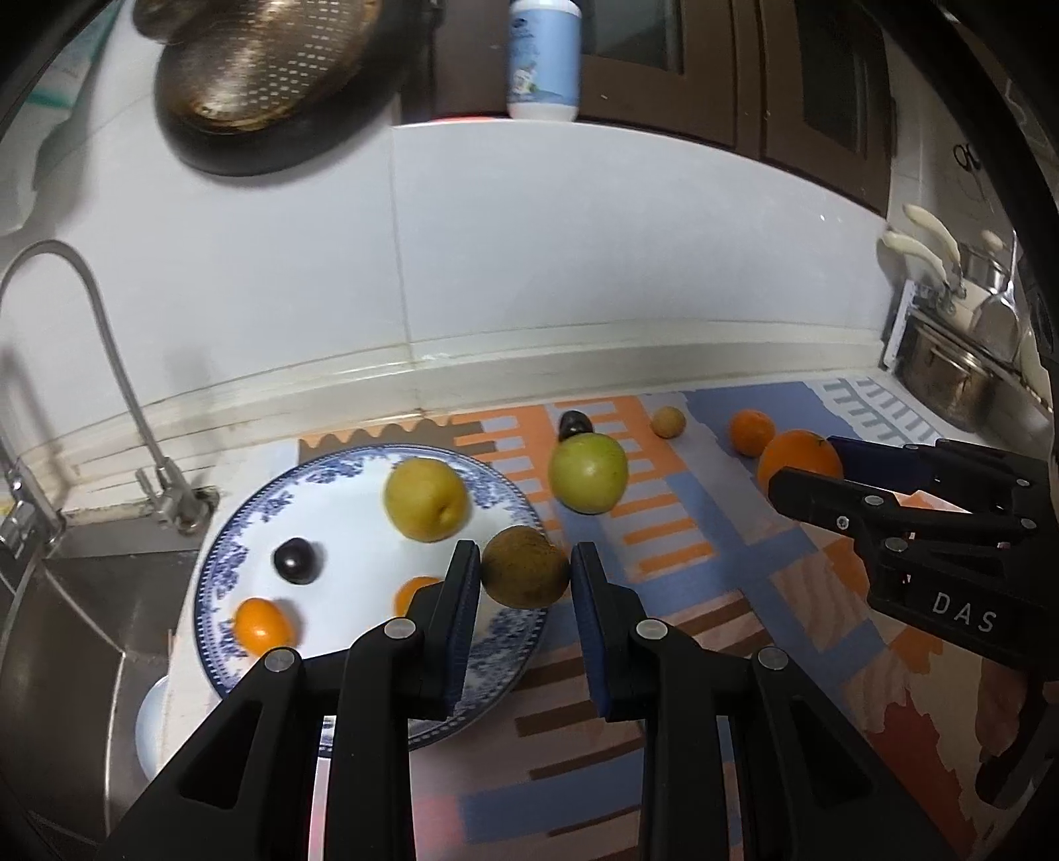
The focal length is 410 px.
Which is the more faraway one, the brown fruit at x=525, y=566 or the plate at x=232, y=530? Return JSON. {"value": "plate"}
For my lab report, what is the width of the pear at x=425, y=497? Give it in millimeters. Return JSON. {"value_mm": 46}
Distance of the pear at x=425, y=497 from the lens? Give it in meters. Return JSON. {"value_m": 0.209}
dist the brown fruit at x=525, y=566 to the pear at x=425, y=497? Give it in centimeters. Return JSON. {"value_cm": 11.0}
